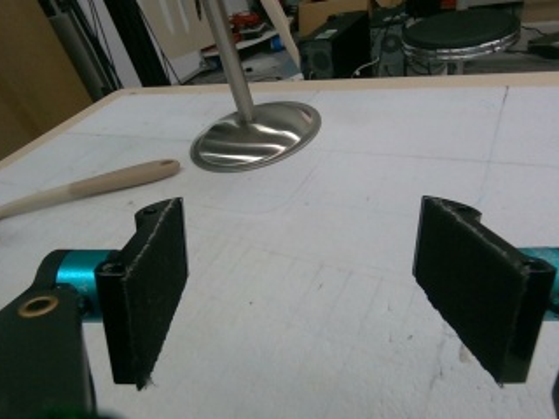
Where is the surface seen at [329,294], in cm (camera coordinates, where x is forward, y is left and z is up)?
(23.0, -3.0, -5.1)

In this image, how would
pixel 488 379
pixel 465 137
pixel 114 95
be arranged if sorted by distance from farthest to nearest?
pixel 114 95, pixel 465 137, pixel 488 379

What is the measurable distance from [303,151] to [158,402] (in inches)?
9.69

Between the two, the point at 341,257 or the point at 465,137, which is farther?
the point at 465,137

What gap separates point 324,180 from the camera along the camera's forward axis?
1.054ft

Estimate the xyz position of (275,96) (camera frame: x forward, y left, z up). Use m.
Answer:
(0.489, 0.006, 0.145)

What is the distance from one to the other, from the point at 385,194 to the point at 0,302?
0.317 metres

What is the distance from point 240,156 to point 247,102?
0.198 ft

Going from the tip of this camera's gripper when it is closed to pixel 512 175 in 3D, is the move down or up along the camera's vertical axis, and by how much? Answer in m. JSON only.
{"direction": "up", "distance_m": 0.030}

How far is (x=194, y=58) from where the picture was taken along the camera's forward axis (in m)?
2.607

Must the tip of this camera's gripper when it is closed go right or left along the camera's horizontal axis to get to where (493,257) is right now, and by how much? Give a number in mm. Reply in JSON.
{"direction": "right", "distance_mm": 38}

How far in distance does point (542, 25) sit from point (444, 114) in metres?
2.265

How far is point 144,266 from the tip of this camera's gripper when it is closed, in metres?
0.049

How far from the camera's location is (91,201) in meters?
0.389

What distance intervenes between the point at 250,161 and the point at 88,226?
16.7 cm

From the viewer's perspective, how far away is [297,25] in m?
2.866

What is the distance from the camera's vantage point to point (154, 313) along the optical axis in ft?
0.256

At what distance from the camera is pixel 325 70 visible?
1677 mm

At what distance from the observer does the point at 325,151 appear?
357 mm

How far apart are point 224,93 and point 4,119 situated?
1664mm

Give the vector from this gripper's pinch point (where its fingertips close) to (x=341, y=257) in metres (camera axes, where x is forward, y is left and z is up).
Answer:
(0.138, -0.036, -0.025)

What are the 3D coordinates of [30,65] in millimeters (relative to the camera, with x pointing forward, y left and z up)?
(1729, 1178, 683)

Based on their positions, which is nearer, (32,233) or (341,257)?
(341,257)

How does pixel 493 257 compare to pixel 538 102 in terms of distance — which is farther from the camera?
pixel 538 102

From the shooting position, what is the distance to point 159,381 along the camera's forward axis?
210 mm

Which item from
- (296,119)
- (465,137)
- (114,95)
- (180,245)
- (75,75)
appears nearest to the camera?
(180,245)

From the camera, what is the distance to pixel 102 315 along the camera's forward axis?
0.223 ft
